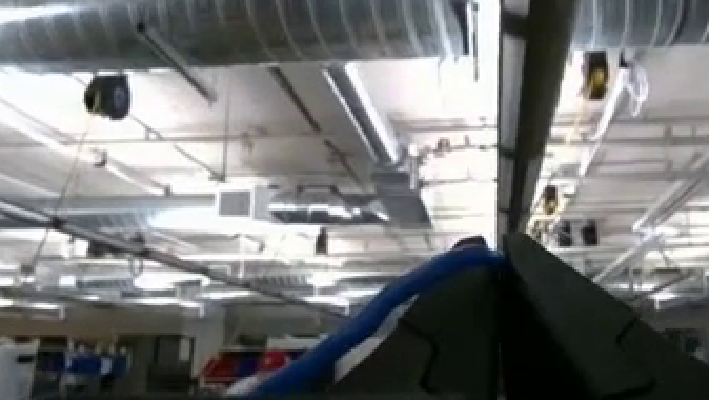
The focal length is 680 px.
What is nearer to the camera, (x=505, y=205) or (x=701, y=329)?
(x=505, y=205)

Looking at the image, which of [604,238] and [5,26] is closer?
[5,26]

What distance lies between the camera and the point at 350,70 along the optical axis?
3.469 meters

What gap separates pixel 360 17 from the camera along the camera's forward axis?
2530mm

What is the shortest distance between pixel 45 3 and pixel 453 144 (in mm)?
2538

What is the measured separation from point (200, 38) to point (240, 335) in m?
3.101

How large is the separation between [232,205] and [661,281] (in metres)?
3.343

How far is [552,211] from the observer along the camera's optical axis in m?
5.278

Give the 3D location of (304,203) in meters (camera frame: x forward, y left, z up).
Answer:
(5.289, 0.367, -0.016)

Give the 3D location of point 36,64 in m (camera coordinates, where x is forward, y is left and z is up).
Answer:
(2.907, 1.289, 0.561)

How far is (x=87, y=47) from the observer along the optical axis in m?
2.765

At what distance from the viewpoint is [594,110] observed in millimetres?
3864

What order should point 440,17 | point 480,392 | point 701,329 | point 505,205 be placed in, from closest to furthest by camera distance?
point 480,392
point 440,17
point 505,205
point 701,329

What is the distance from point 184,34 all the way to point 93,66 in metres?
0.477

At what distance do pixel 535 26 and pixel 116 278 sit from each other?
4278 millimetres

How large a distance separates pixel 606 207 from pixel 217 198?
3060 millimetres

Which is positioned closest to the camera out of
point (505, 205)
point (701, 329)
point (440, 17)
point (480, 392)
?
point (480, 392)

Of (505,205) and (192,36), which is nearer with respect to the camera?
(192,36)

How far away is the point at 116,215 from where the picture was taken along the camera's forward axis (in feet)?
17.026

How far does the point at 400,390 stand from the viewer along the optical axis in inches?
2.43

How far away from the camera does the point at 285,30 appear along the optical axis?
2609mm

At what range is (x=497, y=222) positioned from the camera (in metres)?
4.196

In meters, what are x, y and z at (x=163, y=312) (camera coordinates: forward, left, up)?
(5.268, 1.383, -0.815)
